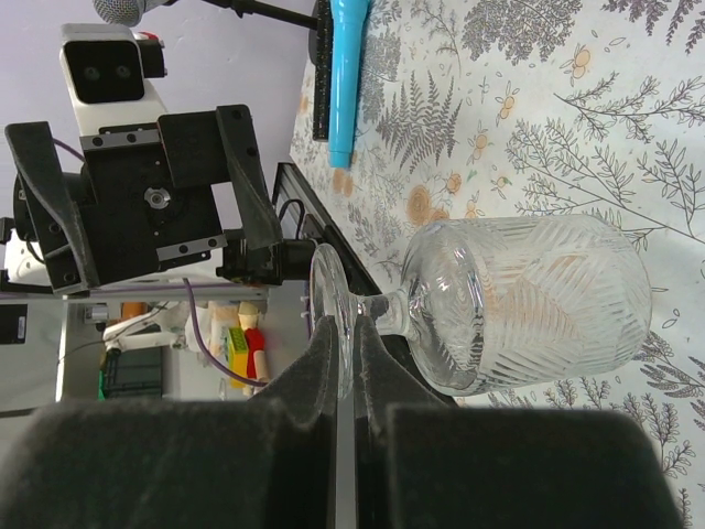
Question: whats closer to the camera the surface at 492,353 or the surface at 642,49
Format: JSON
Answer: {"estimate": "surface at 492,353"}

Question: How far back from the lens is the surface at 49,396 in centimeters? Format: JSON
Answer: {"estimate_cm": 280.7}

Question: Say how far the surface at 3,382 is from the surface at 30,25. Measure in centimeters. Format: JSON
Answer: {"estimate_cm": 294.9}

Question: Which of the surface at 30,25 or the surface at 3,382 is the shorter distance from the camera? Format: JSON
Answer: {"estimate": "surface at 30,25"}

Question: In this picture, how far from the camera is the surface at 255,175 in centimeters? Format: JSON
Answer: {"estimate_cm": 26.9}

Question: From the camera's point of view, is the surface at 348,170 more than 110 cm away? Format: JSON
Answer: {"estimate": false}

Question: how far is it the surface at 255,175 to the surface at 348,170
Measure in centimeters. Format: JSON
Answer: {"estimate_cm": 32.5}

